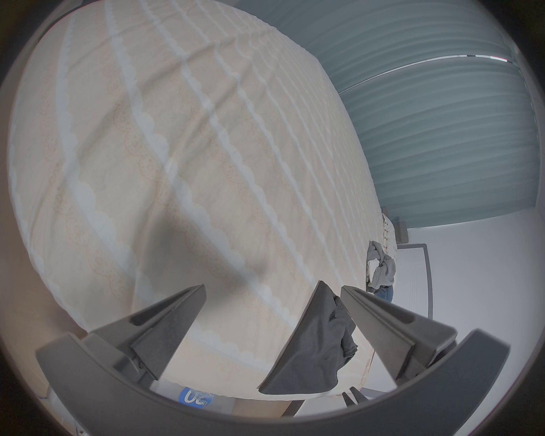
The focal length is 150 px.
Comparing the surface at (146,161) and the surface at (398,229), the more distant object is the surface at (398,229).
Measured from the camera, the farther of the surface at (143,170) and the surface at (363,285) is the surface at (363,285).
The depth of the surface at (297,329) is 19.4 cm.
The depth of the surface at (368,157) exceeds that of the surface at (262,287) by 109.0 cm.
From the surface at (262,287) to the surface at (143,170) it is 17.0 cm.
